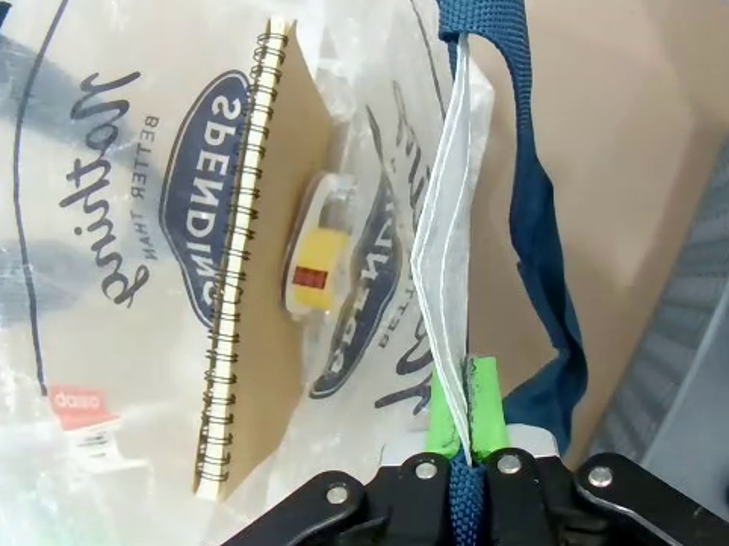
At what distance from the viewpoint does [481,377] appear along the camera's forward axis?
130 mm

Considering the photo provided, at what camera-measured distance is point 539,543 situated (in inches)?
3.05

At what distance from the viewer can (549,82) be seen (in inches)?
12.62

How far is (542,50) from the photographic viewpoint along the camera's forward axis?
12.59 inches

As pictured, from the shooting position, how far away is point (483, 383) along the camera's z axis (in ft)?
0.422

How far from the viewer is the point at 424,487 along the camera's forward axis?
0.326ft

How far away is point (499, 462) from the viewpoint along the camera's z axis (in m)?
0.102

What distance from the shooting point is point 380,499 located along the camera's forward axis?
0.322 ft

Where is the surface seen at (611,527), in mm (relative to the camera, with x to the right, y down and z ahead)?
(46, 47, 87)

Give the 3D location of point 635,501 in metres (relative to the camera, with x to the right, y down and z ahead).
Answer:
(0.049, 0.042, 0.085)

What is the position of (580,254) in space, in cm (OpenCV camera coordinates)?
(13.3, -1.1, 32.2)

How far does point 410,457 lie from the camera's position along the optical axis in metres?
0.112
